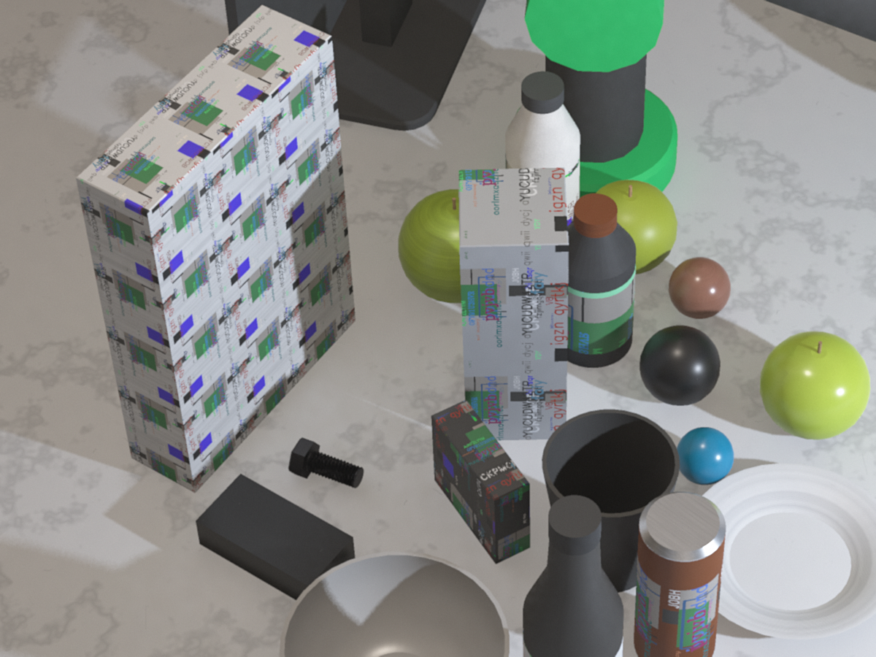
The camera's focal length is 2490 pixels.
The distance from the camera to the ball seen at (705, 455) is 1.7 metres.
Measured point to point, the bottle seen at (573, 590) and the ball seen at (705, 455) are 0.3 metres apart.
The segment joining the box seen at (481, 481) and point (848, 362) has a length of 0.3 metres.
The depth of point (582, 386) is 1.8 metres.
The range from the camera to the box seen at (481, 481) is 1.6 metres.
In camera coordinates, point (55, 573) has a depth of 1.7 metres.
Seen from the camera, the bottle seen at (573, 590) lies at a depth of 1.4 metres.
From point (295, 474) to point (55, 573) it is 0.2 metres.
